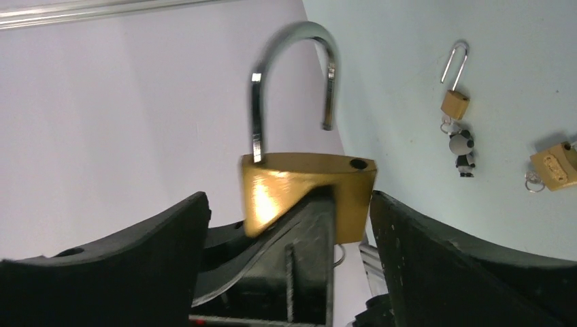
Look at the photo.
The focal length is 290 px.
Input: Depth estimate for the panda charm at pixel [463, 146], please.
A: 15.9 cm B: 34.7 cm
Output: B
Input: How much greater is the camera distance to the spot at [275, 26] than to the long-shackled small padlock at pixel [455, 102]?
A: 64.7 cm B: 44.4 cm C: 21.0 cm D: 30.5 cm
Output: B
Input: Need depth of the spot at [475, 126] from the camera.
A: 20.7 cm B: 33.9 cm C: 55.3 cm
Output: B
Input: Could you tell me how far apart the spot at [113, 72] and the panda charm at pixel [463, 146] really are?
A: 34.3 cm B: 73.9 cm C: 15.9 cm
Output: B
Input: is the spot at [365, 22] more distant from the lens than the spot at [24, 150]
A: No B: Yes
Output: A
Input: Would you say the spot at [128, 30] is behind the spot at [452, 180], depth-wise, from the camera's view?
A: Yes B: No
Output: A
